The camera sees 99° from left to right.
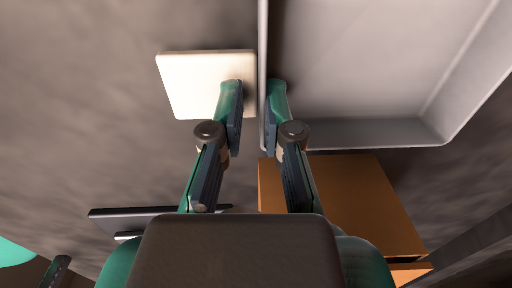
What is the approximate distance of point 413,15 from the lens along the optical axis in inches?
4.78

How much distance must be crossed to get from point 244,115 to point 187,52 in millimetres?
55

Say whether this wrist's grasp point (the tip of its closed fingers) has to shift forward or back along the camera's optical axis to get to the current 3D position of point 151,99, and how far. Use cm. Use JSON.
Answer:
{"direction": "forward", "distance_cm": 2.4}

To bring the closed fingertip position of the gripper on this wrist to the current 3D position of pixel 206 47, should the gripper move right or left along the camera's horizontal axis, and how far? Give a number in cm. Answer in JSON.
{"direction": "left", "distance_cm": 2.8}

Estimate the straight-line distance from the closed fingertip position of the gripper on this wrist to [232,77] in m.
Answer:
0.024

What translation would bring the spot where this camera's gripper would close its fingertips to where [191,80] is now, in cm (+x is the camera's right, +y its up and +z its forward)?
(-3.8, 1.8, 0.3)

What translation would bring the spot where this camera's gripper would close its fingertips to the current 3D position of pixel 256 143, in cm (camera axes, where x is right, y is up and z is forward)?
(0.2, -2.1, 6.0)

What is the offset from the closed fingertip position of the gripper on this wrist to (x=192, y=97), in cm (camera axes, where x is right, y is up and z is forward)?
(-4.0, 1.0, 1.2)

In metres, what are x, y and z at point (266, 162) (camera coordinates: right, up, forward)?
(0.010, -0.017, 0.203)

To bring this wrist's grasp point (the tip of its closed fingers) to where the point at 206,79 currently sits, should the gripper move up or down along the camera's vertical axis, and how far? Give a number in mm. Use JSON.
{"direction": "up", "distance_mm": 19}

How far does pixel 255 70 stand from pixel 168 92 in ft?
0.192

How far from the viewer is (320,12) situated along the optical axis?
0.389ft

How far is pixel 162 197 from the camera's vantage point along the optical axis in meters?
0.252

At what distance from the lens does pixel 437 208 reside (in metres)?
0.295

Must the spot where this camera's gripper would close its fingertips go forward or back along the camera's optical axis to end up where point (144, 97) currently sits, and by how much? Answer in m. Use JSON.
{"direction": "forward", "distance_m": 0.022}

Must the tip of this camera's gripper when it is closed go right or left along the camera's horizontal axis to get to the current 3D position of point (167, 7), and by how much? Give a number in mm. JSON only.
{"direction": "left", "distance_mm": 45}

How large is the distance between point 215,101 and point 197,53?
0.032 metres

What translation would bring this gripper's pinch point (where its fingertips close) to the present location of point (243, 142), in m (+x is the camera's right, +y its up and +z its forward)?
(-0.009, -0.020, 0.058)

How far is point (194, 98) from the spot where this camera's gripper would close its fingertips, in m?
0.042

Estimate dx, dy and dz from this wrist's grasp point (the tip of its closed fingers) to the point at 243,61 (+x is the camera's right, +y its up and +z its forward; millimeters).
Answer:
(-5, 27, -4)
